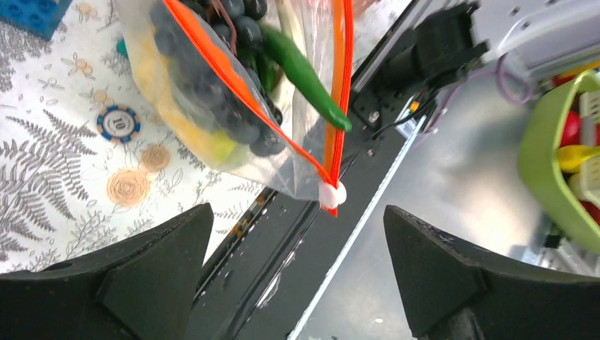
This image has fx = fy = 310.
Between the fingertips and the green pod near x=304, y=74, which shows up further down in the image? the fingertips
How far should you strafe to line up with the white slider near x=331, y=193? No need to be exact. 2 centimetres to the right
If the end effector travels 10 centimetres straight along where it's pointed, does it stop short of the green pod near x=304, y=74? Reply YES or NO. NO
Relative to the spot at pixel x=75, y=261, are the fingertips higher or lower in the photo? higher
